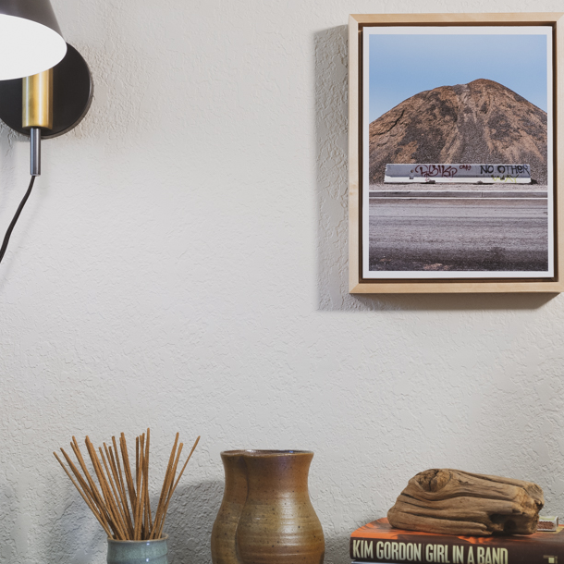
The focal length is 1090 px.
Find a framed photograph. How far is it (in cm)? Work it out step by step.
Location: (455, 152)
Endpoints: (455, 16), (458, 290)
Span in the image = sqrt((458 - 455)^2 + (290 - 16)^2) = 274 px
Physical span ≈ 33.9 cm
Depth = focal length * physical span / span in the image = 1090 * 33.9 / 274 = 134.9 cm
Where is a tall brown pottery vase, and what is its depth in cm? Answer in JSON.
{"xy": [265, 527], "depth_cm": 116.6}
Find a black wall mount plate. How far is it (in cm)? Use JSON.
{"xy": [63, 96], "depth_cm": 136.1}
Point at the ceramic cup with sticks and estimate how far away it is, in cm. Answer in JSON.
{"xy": [129, 519], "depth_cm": 121.6}
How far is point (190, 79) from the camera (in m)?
1.370
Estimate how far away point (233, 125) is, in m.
1.364
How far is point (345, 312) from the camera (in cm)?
134.4
